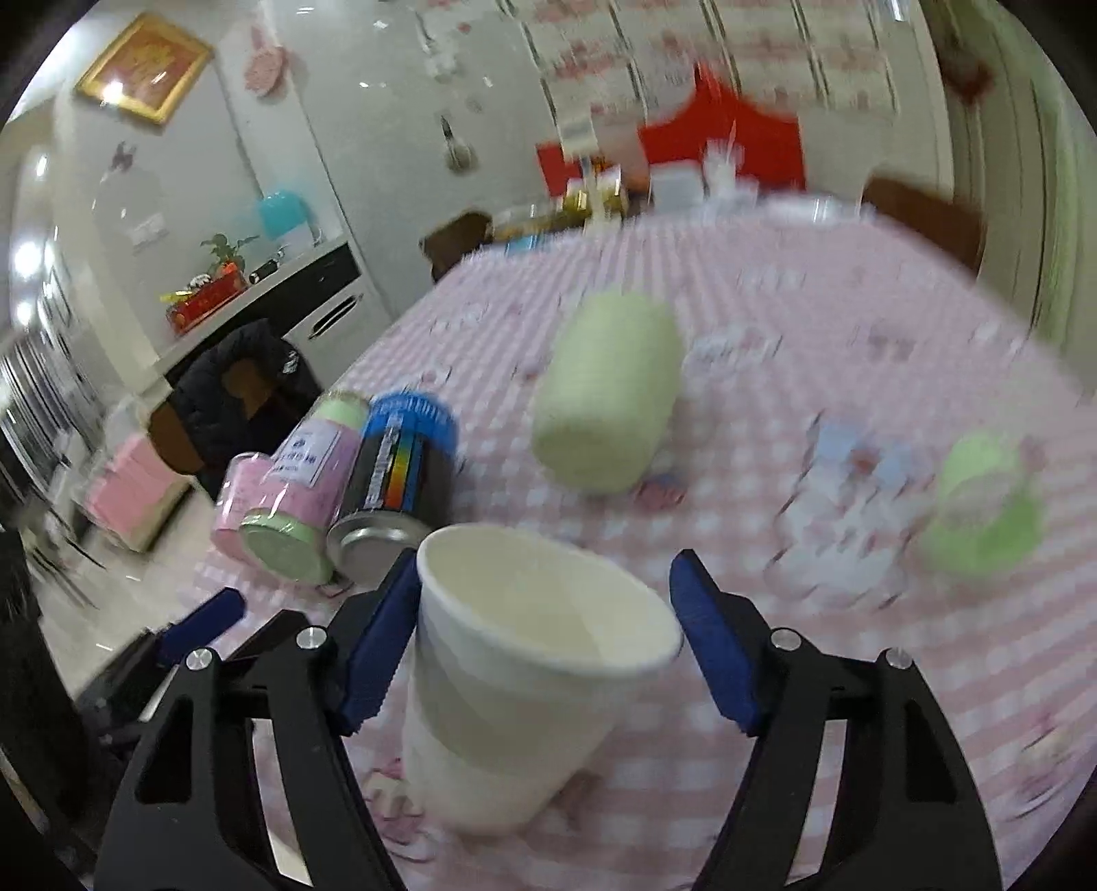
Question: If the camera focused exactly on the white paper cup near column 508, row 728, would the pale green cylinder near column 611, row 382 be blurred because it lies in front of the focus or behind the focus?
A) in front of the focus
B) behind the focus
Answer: B

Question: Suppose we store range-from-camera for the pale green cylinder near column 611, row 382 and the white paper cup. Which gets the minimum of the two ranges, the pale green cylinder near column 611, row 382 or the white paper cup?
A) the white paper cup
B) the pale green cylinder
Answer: A

